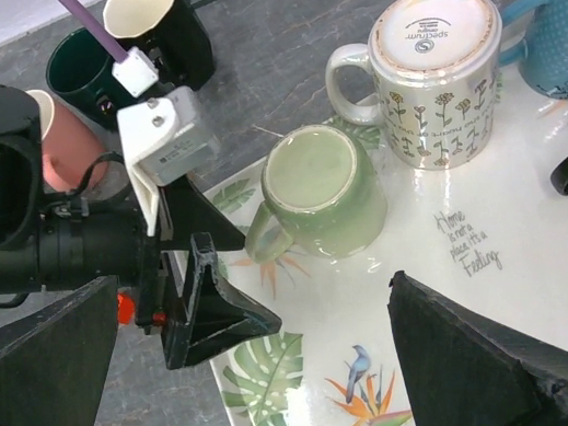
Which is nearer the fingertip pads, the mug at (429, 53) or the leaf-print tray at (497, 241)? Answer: mug
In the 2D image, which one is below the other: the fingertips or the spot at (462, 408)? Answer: the spot at (462, 408)
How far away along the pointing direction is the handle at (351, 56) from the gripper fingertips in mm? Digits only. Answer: 247
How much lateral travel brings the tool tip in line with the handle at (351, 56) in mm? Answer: right: 72
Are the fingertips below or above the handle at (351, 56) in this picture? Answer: below
